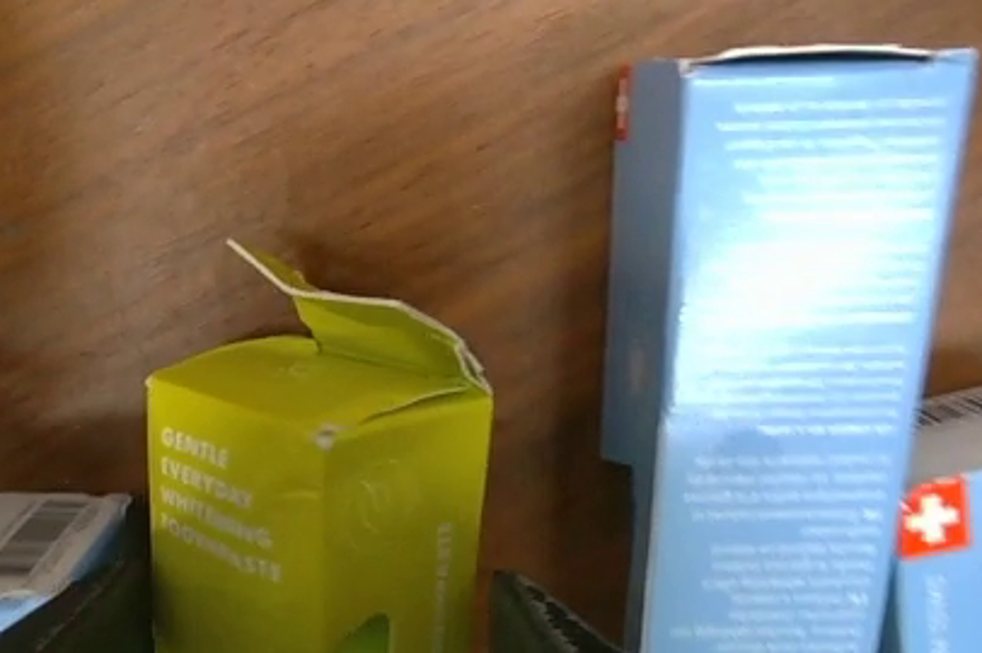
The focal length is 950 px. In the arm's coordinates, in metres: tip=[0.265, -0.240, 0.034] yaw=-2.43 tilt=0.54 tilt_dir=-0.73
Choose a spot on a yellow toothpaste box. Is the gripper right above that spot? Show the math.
Yellow toothpaste box: at (315, 463)
Going straight down, the gripper lands at: (314, 589)
Offset right in the picture ≈ 0.002 m
Offset up in the picture ≈ 0.029 m
Picture right, in the arm's axes = (cos(yaw), sin(yaw)) = (cos(-2.43), sin(-2.43)) = (-0.757, -0.653)
Picture up, in the arm's axes = (-sin(yaw), cos(yaw)) = (0.653, -0.757)
Move = offset right × picture right + offset up × picture up = 0.002 × (-0.757, -0.653) + 0.029 × (0.653, -0.757) = (0.017, -0.023) m
New position = tip + move = (0.265, -0.240) + (0.017, -0.023) = (0.282, -0.263) m
Length of the move = √(0.017² + (-0.023)²) = 0.029 m
Lined up (within 0.02 m)? 0.029 ≥ 0.02, so no
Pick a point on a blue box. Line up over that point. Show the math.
Blue box: at (782, 177)
Going straight down, the gripper lands at: (314, 589)
Offset right in the picture ≈ 0.057 m
Offset up in the picture ≈ 0.064 m
Picture right, in the arm's axes = (cos(yaw), sin(yaw)) = (cos(-2.43), sin(-2.43)) = (-0.757, -0.653)
Picture up, in the arm's axes = (-sin(yaw), cos(yaw)) = (0.653, -0.757)
Move = offset right × picture right + offset up × picture up = 0.057 × (-0.757, -0.653) + 0.064 × (0.653, -0.757) = (-0.001, -0.086) m
New position = tip + move = (0.265, -0.240) + (-0.001, -0.086) = (0.264, -0.326) m
Length of the move = √((-0.001)² + (-0.086)²) = 0.086 m
Lined up before moving (within 0.02 m)? 0.086 ≥ 0.02, so no
